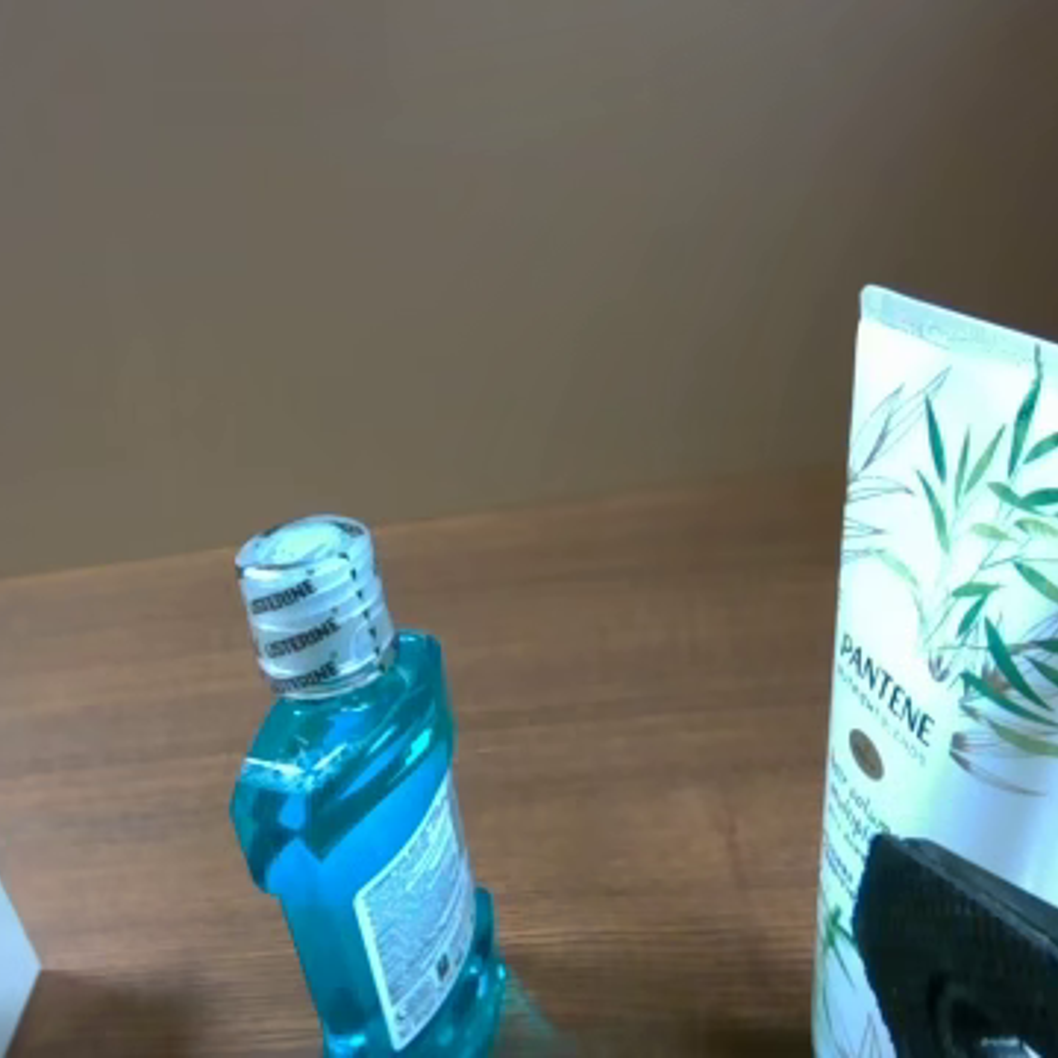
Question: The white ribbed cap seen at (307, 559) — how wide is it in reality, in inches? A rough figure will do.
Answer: 1 inch.

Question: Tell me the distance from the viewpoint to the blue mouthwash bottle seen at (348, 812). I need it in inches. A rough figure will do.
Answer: 8 inches.

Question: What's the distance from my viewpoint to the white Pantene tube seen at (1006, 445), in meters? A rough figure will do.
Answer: 0.15 meters.

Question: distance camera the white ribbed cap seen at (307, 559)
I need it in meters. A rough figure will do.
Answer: 0.21 meters.

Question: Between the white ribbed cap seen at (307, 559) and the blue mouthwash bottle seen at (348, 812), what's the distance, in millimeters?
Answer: 57 millimeters.

